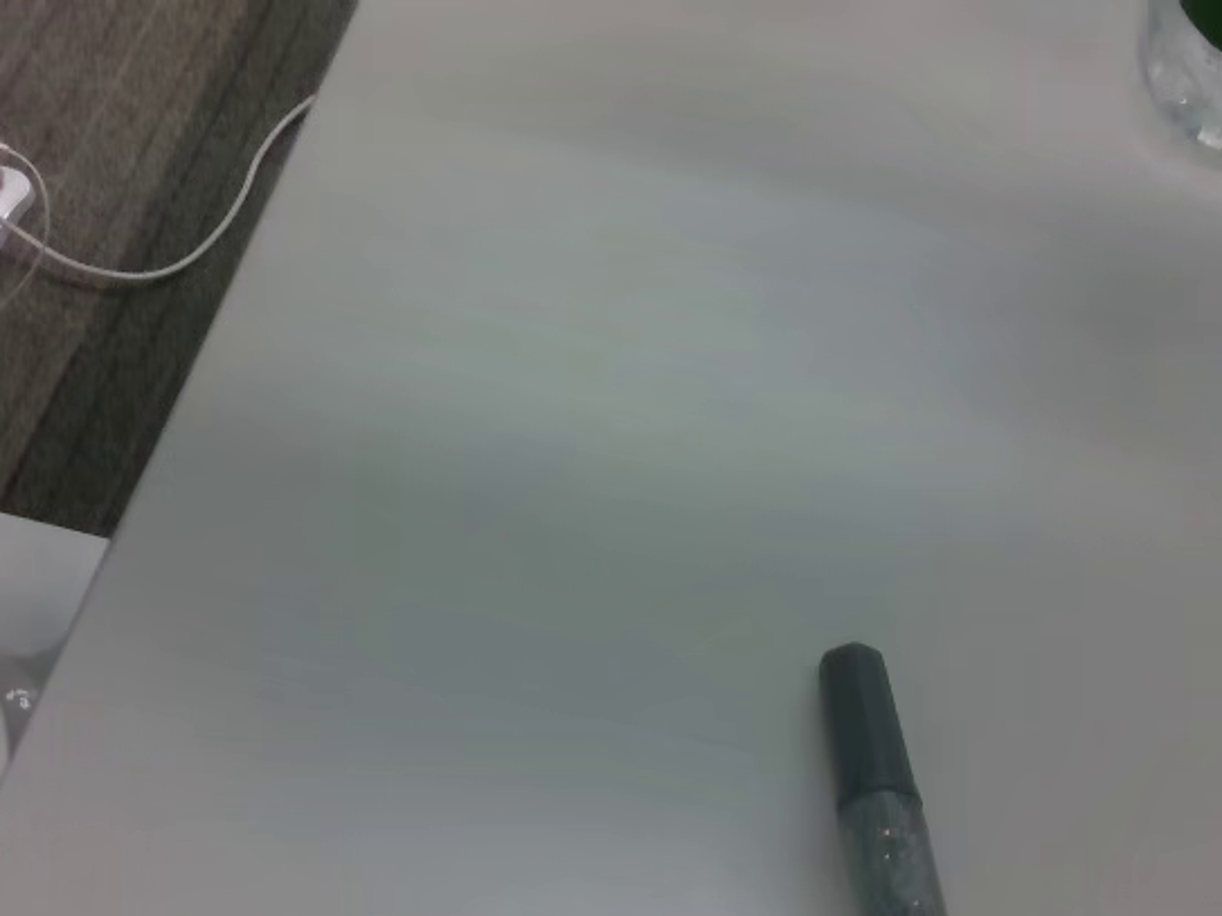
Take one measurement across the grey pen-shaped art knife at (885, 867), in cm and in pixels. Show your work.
Actual span ≈ 1.4 cm
Opposite edges: (850, 875), (931, 857)
Span in pixels = √((931 − 850)² + (875 − 857)²) = 83 px
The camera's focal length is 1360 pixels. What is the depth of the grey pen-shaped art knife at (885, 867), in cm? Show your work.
Depth = focal length × actual span / span in pixels = 1360 × 1.4 / 83 = 22.9 cm
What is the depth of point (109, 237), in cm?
120.6
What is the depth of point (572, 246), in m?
0.296
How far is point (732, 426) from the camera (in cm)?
27.7
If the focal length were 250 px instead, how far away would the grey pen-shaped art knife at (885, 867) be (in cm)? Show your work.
Depth = focal length × actual span / span in pixels = 250 × 1.4 / 83 = 4.2 cm
